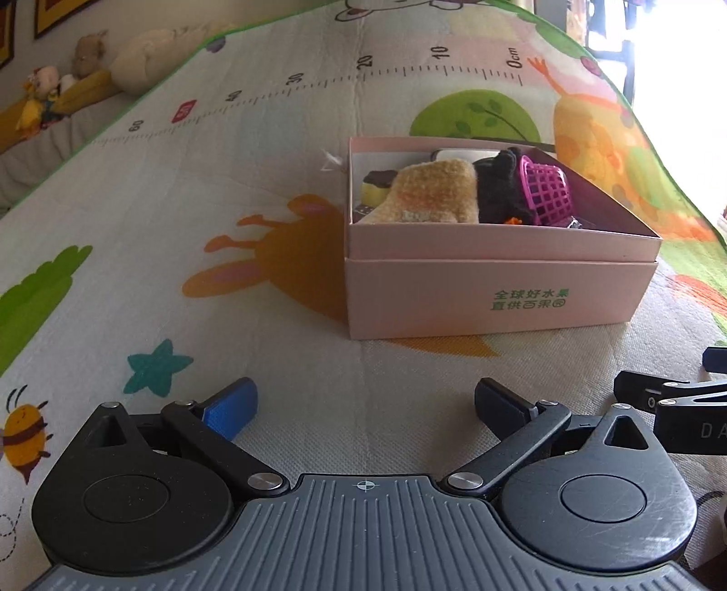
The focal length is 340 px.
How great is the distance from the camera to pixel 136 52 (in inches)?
24.20

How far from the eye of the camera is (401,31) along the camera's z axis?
36.2 centimetres

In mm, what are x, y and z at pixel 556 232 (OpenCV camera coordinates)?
(82, -29, 127)

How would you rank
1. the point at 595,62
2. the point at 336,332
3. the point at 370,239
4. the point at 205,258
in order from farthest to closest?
the point at 595,62
the point at 205,258
the point at 336,332
the point at 370,239

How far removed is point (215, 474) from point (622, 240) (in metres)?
0.183

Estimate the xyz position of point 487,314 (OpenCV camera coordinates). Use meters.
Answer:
(0.058, 0.007, 0.154)

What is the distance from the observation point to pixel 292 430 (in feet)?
0.461

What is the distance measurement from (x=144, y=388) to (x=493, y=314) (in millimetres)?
186

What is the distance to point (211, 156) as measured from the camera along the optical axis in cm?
38.3

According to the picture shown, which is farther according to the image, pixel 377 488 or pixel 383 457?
pixel 383 457

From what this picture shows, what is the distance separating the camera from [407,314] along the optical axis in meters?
0.153

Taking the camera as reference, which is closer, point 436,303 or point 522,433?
point 522,433

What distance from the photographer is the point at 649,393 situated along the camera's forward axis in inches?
4.23

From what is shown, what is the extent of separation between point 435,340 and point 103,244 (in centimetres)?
35.8

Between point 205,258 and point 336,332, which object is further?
point 205,258

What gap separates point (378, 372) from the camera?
16.6cm

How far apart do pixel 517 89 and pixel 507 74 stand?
28 mm

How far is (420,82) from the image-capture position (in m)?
0.335

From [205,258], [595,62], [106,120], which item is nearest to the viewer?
[205,258]

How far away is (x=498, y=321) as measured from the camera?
0.157 metres

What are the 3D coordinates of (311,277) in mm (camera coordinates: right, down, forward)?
(-37, -15, 228)

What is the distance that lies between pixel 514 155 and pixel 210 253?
25.3 centimetres

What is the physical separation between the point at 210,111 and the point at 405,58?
11.62 inches
